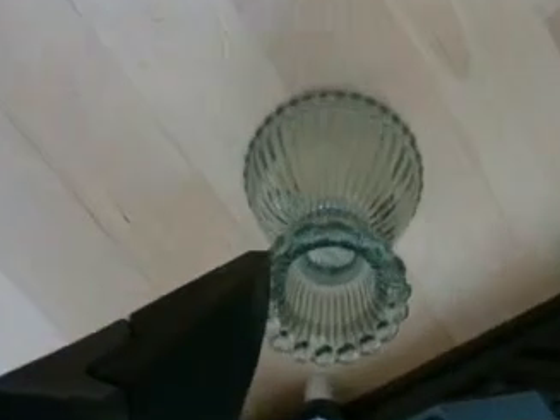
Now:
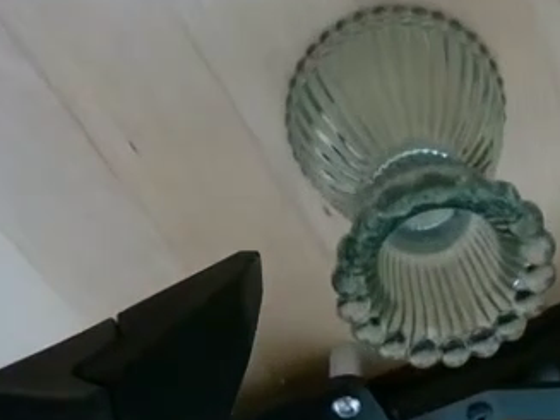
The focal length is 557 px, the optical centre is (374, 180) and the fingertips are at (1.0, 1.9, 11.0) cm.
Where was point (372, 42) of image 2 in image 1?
[303, 121]
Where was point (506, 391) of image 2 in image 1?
[453, 403]
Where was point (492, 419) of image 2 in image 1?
out of view
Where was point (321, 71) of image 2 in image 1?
[266, 148]
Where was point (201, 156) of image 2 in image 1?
[180, 223]
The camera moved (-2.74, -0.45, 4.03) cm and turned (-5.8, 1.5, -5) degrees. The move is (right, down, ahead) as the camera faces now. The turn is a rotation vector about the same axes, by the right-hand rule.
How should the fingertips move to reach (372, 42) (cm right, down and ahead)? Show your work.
Same point in image 1: (303, 121)
Lens distortion: small
Corrected for the turn = (303, 121) rotated by (5.8, -1.5, 5) degrees = (295, 56)
Shift in x = 295 - 372 = -77 px
Pixels from centre = 295 - 374 = -79 px
Depth = (focal length * move right - pixels from centre * move ahead) / shift = (557 * (-2.74) - (-79) * 4.03) / (-77) = (-1526.18 - (-318.37)) / (-77) = -1207.81 / (-77) = 15.7 cm
Right of the camera = (x - centre x) * depth / focal length = (372 - 374) * 15.7 / 557 = -0.1 cm
Down from the camera = (y - centre y) * depth / focal length = (42 - 180) * 15.7 / 557 = -3.9 cm
From the fingertips = (right, down, depth) - fingertips = (-0.1, -3.9, 15.7) - (1.0, 1.9, 11.0) = (-1.1, -5.8, 4.7) cm
Between the fingers? no
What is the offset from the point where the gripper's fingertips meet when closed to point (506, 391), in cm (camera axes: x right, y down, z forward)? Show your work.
Same point in image 1: (453, 403)
Lens distortion: small
Corrected for the turn = (453, 403) rotated by (5.8, -1.5, 5) degrees = (419, 345)
Shift in x = 419 - 506 = -87 px
Pixels from centre = 419 - 374 = 45 px
Depth = (focal length * move right - pixels from centre * move ahead) / shift = (557 * (-2.74) - 45 * 4.03) / (-87) = (-1526.18 - 181.35) / (-87) = -1707.53 / (-87) = 19.6 cm
Right of the camera = (x - centre x) * depth / focal length = (506 - 374) * 19.6 / 557 = 4.6 cm
Down from the camera = (y - centre y) * depth / focal length = (391 - 180) * 19.6 / 557 = 7.4 cm
From the fingertips = (right, down, depth) - fingertips = (4.6, 7.4, 19.6) - (1.0, 1.9, 11.0) = (3.6, 5.5, 8.6) cm
Between the fingers? no
